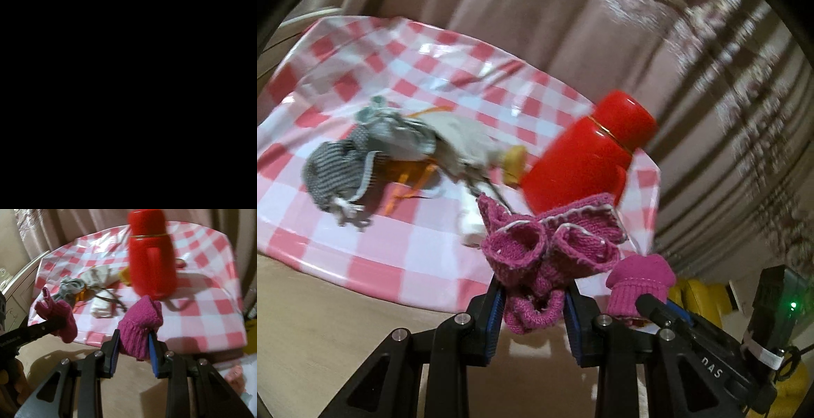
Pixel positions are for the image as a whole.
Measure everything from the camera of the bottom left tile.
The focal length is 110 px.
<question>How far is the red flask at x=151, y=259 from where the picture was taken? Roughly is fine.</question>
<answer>20 centimeters.</answer>
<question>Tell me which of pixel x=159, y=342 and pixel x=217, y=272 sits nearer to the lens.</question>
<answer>Pixel x=159, y=342.</answer>
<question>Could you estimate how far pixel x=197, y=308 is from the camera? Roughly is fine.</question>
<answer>25 centimeters.</answer>
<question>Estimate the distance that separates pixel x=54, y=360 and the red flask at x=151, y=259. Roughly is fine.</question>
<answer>34 centimeters.</answer>
